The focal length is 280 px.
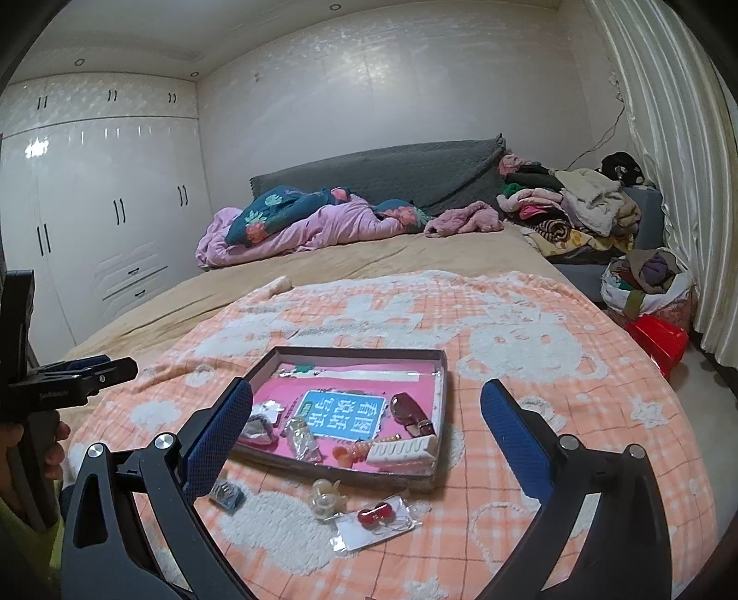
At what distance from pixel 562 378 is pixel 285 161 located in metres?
2.626

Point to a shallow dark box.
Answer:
(441, 402)

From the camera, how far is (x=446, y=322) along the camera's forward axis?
0.572m

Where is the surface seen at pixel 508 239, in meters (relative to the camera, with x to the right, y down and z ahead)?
(0.652, -0.292, 1.165)

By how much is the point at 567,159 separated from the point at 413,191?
4.302 feet

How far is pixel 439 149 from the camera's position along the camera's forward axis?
1887 mm

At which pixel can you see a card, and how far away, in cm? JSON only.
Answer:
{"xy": [375, 516], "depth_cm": 20.9}

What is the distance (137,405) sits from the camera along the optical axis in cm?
40.2

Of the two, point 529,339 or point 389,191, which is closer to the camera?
point 529,339

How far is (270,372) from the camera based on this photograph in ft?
1.560

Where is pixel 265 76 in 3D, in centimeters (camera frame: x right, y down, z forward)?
(-99.3, -223.1, 198.5)

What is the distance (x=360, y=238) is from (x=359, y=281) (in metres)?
0.740

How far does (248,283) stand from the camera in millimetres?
1148

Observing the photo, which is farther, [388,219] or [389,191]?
[389,191]

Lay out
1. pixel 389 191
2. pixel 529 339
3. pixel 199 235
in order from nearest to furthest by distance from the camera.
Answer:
pixel 529 339, pixel 389 191, pixel 199 235

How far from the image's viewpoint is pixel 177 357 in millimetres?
577

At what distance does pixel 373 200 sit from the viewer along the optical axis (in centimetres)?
203.9

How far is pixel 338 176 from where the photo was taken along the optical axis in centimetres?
209.0

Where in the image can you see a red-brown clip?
[411, 411]

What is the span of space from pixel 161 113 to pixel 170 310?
2462mm

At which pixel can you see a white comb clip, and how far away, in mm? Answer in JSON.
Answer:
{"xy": [406, 449], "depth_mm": 251}

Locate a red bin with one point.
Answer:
[660,342]
